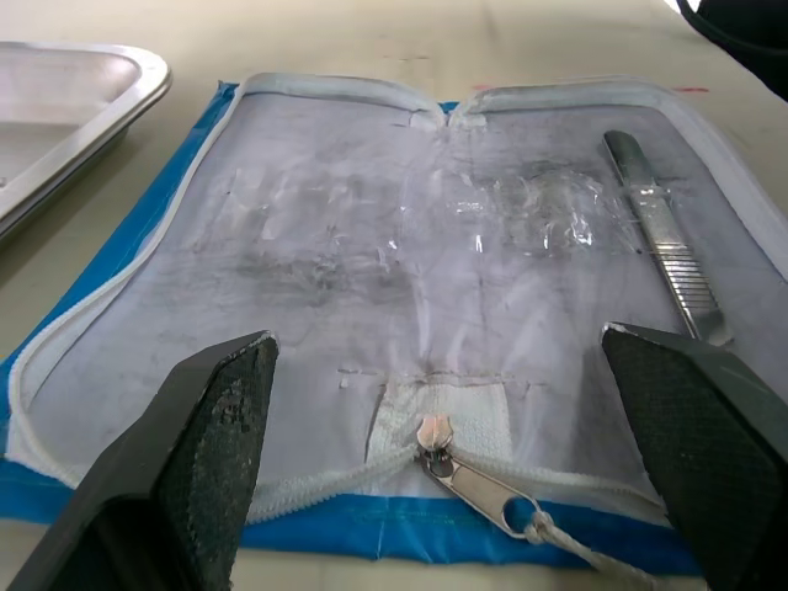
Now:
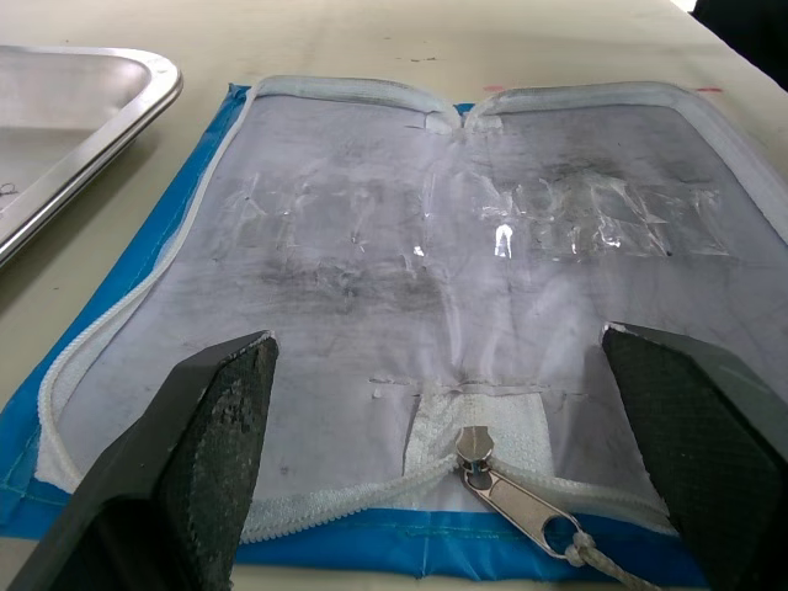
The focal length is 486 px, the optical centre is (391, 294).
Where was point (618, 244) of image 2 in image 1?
[590, 241]
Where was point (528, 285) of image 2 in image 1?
[500, 278]
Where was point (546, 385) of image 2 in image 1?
[510, 376]
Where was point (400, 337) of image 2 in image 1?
[370, 329]
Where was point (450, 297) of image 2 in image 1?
[421, 290]
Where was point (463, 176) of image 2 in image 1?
[443, 173]
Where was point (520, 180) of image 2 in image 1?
[498, 177]
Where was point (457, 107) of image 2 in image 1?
[442, 106]
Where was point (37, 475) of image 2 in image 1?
[7, 456]
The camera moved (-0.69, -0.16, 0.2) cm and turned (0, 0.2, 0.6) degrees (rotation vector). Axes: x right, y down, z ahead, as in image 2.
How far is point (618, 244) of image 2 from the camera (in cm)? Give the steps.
Same point in image 1: (590, 241)
Lens distortion: small
Corrected for the turn = (590, 241) rotated by (0, -0.2, -0.6) degrees = (587, 239)
Parallax in x = 587 − 618 = -31 px
Pixels from centre = 587 − 391 = 196 px
Depth = (focal length × move right − pixels from centre × move ahead) / parallax = (486 × (-0.69) − 196 × 0.2) / (-31) = (-335.34 − 39.2) / (-31) = -374.54 / (-31) = 12.1 cm
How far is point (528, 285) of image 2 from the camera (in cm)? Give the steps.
Same point in image 1: (500, 278)
Lens distortion: small
Corrected for the turn = (500, 278) rotated by (0, -0.2, -0.6) degrees = (498, 277)
Parallax in x = 498 − 528 = -30 px
Pixels from centre = 498 − 391 = 107 px
Depth = (focal length × move right − pixels from centre × move ahead) / parallax = (486 × (-0.69) − 107 × 0.2) / (-30) = (-335.34 − 21.4) / (-30) = -356.74 / (-30) = 11.9 cm
